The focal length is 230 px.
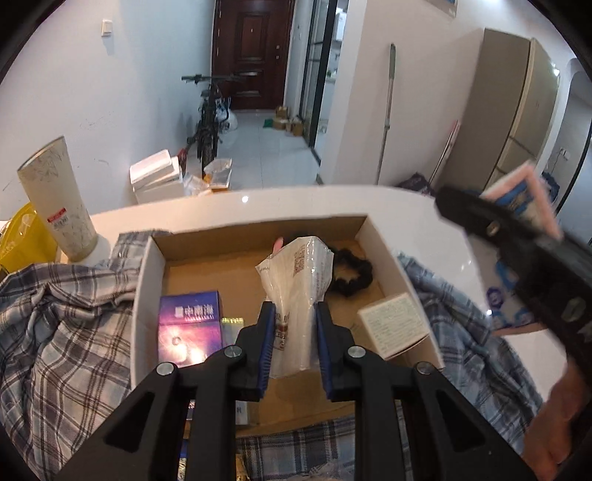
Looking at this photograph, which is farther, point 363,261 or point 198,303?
point 363,261

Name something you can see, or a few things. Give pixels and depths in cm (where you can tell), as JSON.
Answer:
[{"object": "clear plastic packet", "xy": [296, 282]}, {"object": "purple carton", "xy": [189, 326], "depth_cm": 14.4}, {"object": "small white carton", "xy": [394, 324], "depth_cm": 15.3}, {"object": "tall cream tumbler", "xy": [56, 197]}, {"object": "yellow bag", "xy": [23, 241]}, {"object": "black hair scrunchie", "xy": [352, 274], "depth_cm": 23.6}]

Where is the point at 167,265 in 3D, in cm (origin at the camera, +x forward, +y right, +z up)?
(21.9, -14.1, -1.7)

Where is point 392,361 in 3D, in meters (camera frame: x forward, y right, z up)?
(0.180, 0.090, -0.104)

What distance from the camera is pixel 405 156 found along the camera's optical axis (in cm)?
137.8

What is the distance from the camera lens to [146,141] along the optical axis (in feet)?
3.697

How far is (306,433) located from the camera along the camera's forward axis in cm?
13.6

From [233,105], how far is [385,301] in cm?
398.1

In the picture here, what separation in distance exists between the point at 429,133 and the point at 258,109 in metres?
2.992

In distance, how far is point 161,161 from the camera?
98.5 cm

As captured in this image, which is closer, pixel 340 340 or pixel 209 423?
pixel 209 423

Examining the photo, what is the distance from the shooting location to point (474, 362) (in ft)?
0.540

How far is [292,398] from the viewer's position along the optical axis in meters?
0.155

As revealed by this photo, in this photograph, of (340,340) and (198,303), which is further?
(198,303)

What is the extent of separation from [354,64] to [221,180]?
109.5 cm

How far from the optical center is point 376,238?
233 mm

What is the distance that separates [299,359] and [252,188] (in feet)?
5.566

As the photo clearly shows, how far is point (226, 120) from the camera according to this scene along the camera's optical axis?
7.576 feet
